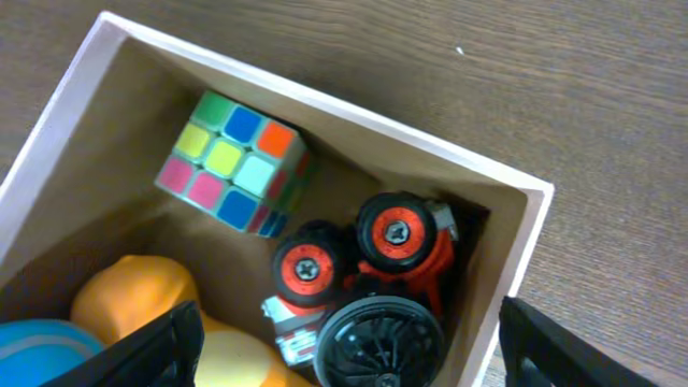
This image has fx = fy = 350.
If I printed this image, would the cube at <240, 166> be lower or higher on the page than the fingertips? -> Higher
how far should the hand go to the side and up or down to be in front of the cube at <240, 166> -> 5.0 cm left, 1.1 cm up
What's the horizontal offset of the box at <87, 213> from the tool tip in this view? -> 12.6 cm left
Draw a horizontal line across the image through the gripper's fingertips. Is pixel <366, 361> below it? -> Yes
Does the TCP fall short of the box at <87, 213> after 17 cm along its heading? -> No
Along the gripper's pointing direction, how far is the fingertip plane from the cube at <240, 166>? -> ~9.1 cm
